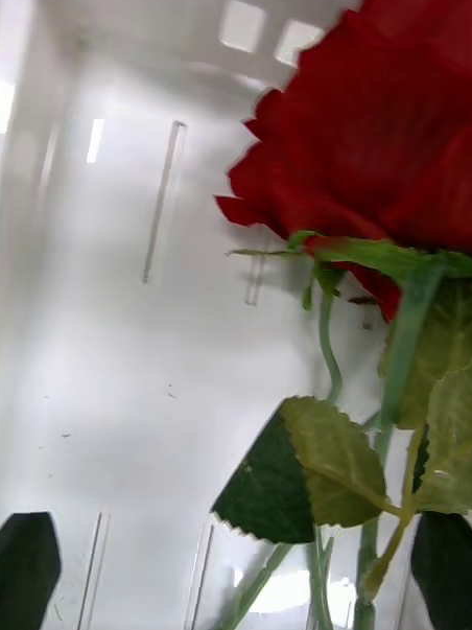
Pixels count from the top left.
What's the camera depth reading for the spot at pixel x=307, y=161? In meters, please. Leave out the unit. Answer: 0.143
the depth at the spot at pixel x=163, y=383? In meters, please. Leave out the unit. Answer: 0.182
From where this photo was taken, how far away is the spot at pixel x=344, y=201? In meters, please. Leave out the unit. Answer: 0.144
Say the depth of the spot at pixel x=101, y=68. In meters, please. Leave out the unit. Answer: 0.177
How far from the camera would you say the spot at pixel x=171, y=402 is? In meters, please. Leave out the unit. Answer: 0.183
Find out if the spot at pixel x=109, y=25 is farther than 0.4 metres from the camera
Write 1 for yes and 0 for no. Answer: 0
